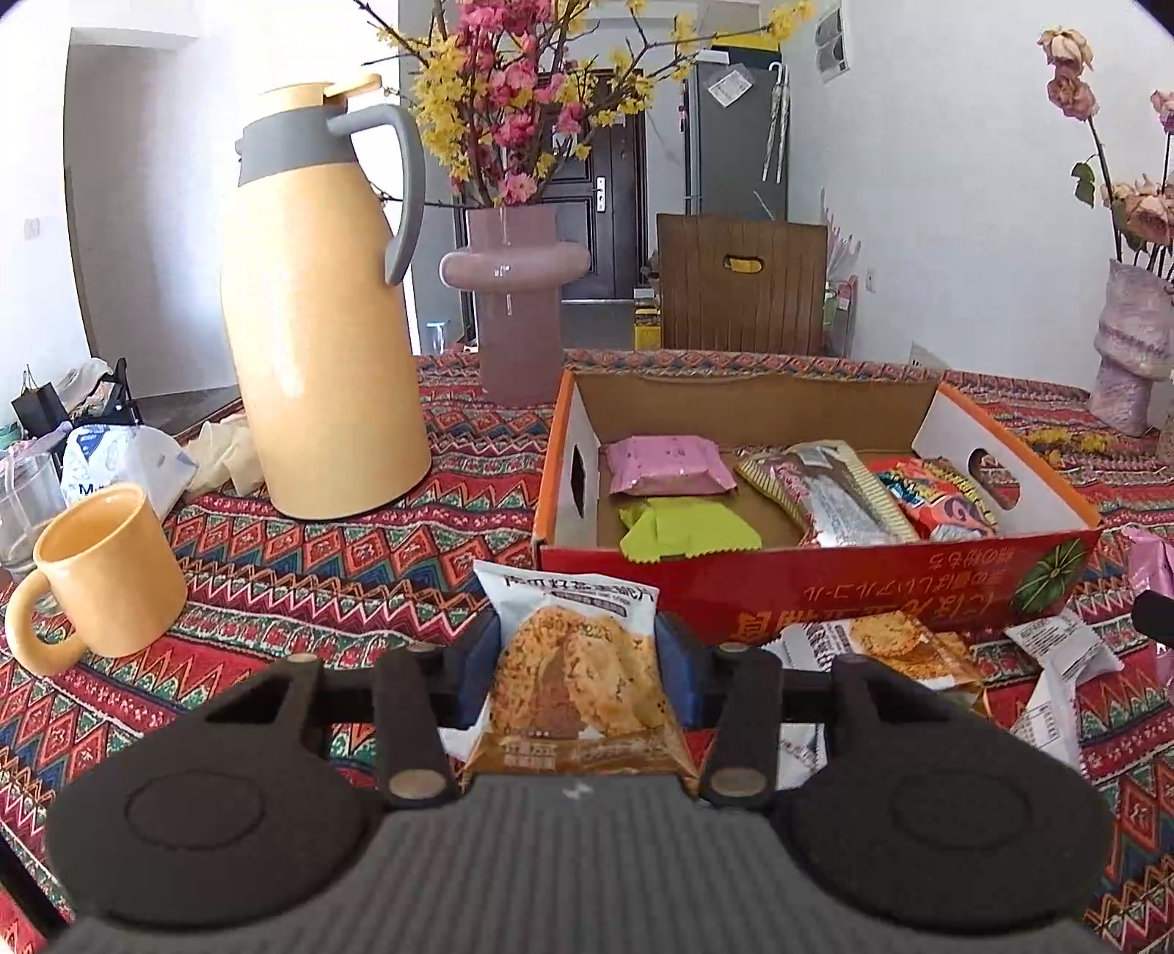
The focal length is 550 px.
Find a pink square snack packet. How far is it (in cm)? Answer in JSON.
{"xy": [687, 465], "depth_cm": 37.8}
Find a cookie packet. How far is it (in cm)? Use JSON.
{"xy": [577, 700], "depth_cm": 11.7}
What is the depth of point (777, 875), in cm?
4.3
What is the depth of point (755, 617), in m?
0.234
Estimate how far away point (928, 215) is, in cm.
122.4
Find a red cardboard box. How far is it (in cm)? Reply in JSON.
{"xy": [1021, 574], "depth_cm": 22.0}
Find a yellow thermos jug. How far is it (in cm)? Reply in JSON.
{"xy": [312, 273], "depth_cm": 29.6}
